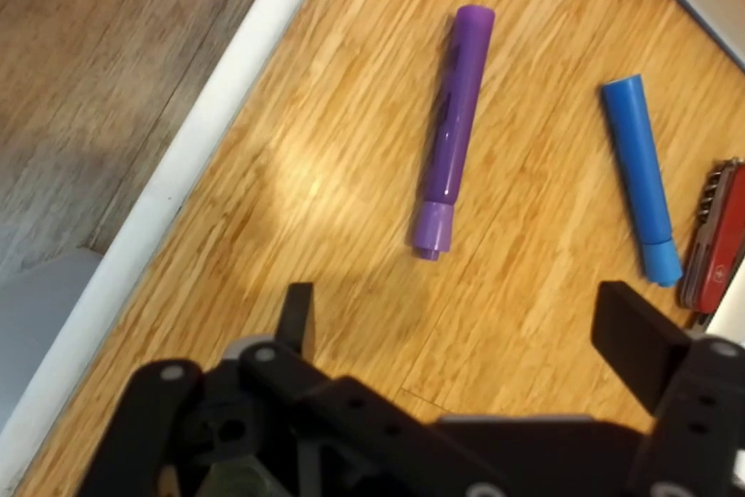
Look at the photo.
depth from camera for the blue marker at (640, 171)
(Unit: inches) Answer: 11.2
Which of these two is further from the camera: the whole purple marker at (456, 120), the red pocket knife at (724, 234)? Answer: red pocket knife
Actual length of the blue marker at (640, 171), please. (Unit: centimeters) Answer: 12.1
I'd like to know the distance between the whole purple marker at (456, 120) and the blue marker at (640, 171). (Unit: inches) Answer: 4.6
